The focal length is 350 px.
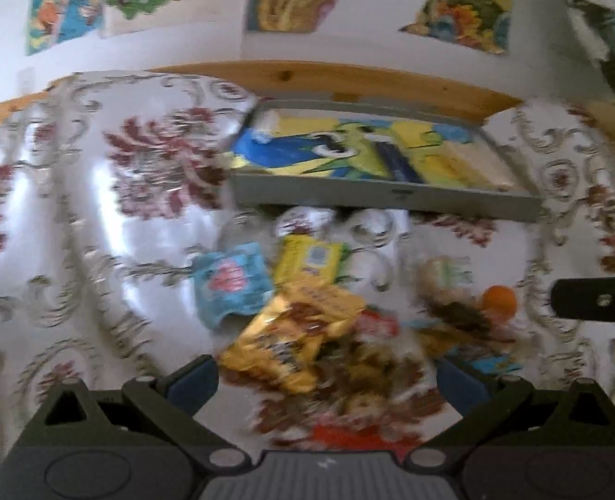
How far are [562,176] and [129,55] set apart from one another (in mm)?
797

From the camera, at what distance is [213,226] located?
0.353m

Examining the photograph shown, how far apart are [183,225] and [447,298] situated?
0.262 metres

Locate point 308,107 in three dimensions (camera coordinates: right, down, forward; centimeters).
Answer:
(-0.1, -22.9, 51.7)

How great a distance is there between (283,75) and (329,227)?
344 mm

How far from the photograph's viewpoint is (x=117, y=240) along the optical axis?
0.254 meters

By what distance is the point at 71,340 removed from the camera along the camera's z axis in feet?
0.658

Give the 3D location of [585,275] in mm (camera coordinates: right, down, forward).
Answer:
(282, 20, 262)

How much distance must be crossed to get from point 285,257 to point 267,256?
0.022 metres

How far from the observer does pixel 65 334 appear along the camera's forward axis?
0.666 feet

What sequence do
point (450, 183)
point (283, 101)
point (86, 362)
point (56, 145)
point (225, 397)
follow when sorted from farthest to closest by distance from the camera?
point (283, 101), point (450, 183), point (56, 145), point (86, 362), point (225, 397)

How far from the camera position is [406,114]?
523 mm

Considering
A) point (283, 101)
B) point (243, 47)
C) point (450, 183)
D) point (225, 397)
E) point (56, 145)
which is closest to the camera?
point (225, 397)

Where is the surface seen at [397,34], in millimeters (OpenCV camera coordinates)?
(165, -422, 551)

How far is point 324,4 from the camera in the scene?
52.4 cm

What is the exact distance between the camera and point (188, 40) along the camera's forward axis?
54.8cm

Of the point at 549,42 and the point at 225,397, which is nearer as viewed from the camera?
the point at 225,397

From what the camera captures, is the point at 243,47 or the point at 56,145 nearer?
the point at 56,145

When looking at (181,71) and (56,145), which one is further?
(181,71)

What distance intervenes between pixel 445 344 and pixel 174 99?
0.429 m

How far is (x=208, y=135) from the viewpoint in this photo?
39.3 cm

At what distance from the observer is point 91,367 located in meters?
0.190

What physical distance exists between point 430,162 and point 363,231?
19.5 centimetres
